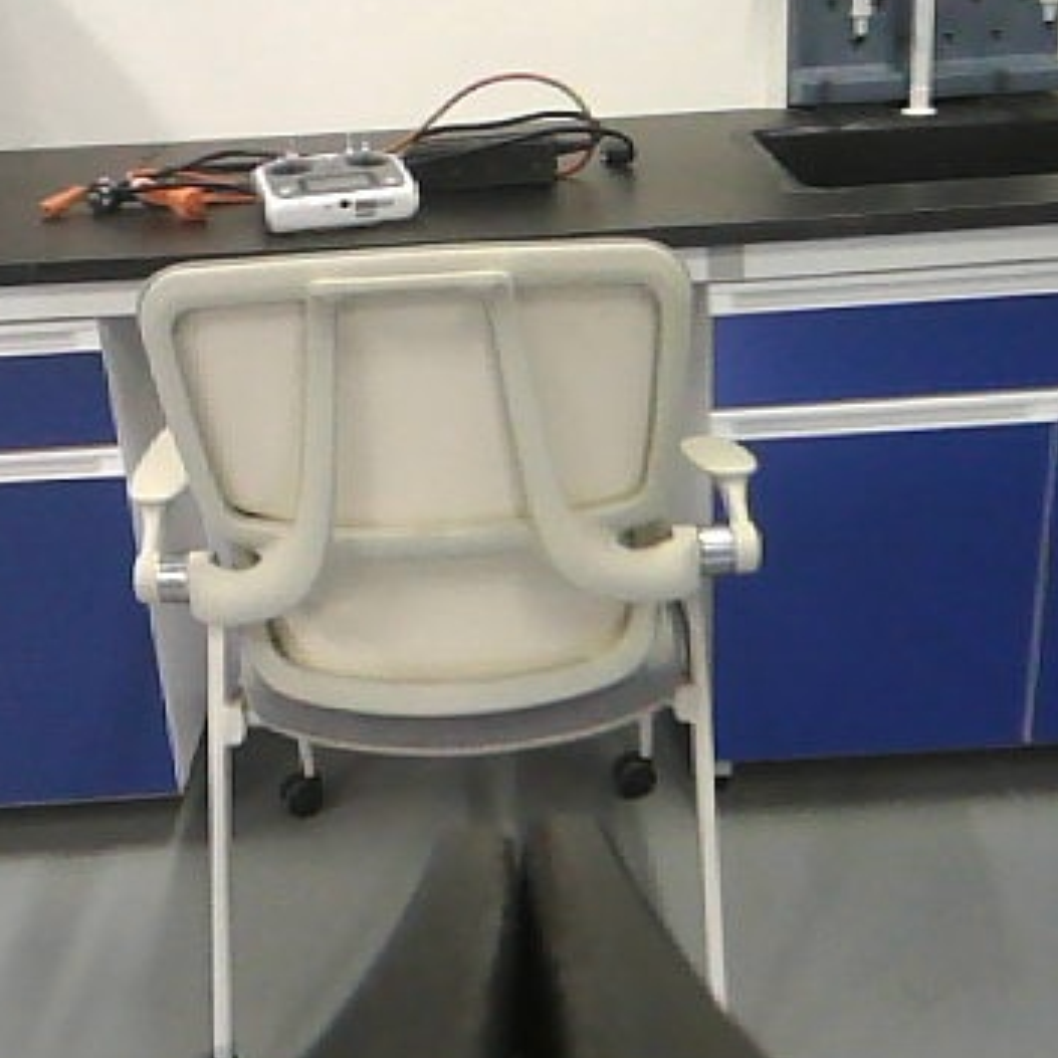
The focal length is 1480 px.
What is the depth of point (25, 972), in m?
1.658
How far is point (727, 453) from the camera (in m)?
1.390
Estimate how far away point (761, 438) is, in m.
1.656
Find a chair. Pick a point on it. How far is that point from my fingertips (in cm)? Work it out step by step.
Where the fingertips would meet: at (517, 917), depth ≈ 12.0 cm
Chair: at (417, 495), depth ≈ 119.8 cm
Forward = object depth − fingertip depth = 119.8 − 12.0 = 107.8 cm
Right of the fingertips ≈ -7.8 cm
Down from the fingertips ≈ -7.2 cm
Total distance = √(forward² + right² + down²) = √(107.8² + (-7.8)² + (-7.2)²) = 108.3 cm
